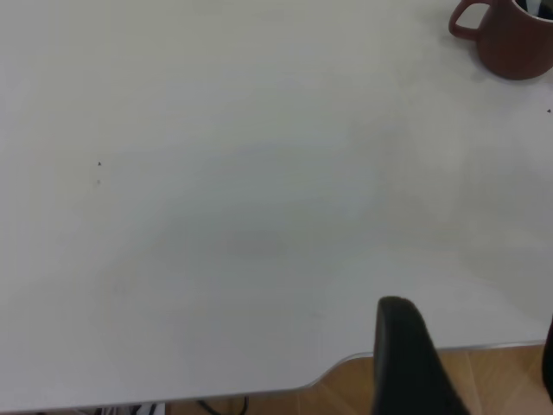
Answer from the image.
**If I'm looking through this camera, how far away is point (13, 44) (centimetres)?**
60.1 cm

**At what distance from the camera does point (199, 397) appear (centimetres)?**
44.7 cm

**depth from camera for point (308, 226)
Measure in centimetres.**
51.2 cm

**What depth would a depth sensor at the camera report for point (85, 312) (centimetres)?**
47.5 cm

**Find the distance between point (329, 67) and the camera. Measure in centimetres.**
59.3 cm

